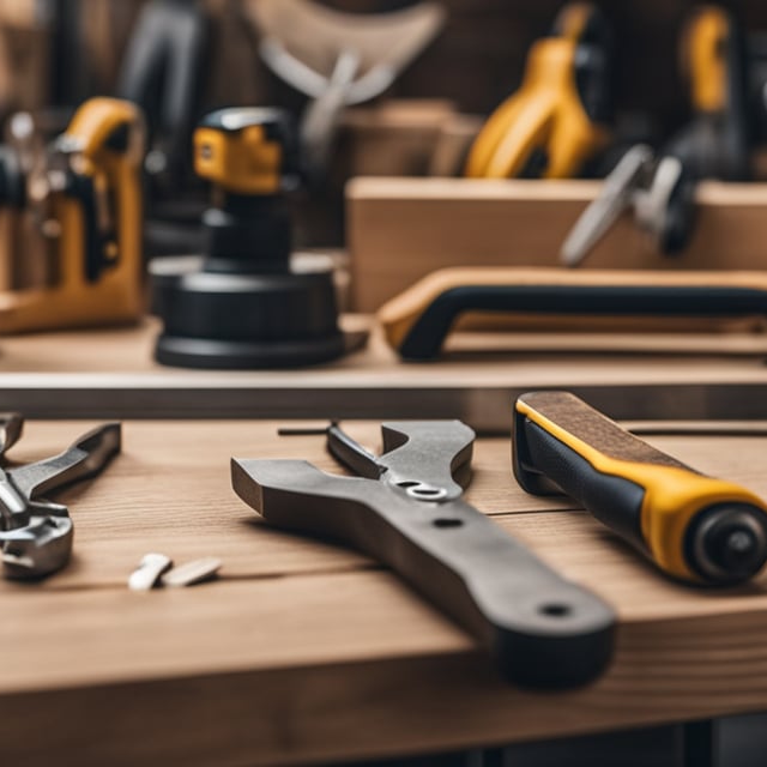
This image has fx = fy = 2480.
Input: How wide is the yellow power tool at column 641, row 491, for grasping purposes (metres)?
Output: About 0.05m, judging by the image.
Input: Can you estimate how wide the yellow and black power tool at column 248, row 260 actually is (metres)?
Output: Just about 0.12m.
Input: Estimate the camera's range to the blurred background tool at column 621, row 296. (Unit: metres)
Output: About 1.73m.
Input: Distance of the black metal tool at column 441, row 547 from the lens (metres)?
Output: About 1.23m.
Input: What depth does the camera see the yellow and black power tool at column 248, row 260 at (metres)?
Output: Depth: 1.77m.
